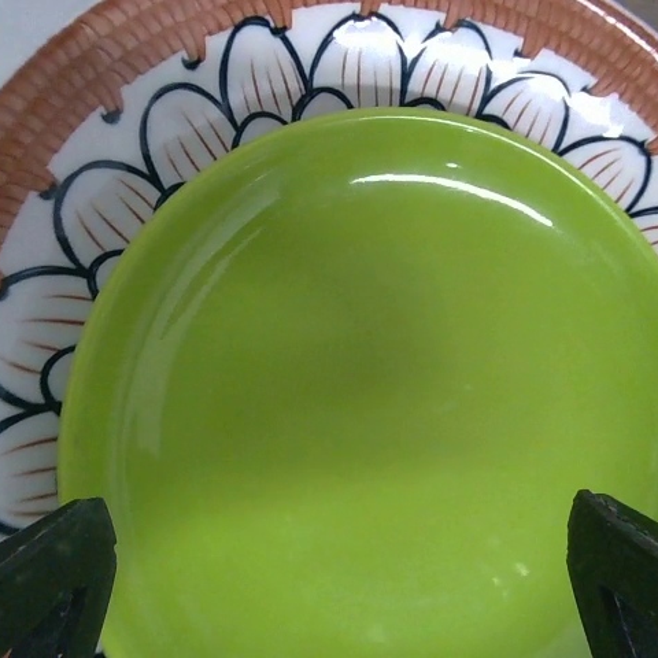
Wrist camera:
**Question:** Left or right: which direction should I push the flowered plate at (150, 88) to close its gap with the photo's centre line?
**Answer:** right

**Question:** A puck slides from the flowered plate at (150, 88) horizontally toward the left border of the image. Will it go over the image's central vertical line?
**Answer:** no

